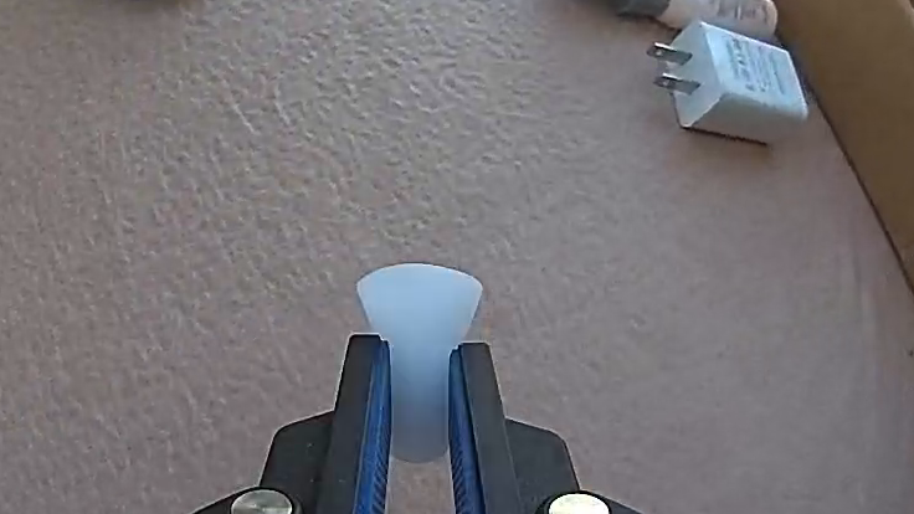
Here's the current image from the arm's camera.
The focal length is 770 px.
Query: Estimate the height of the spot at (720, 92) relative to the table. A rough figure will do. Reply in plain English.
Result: It's 22 mm up.
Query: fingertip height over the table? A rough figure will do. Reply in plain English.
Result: The drop is 54 mm.
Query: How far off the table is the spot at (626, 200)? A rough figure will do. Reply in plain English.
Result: Its height is 0 mm.
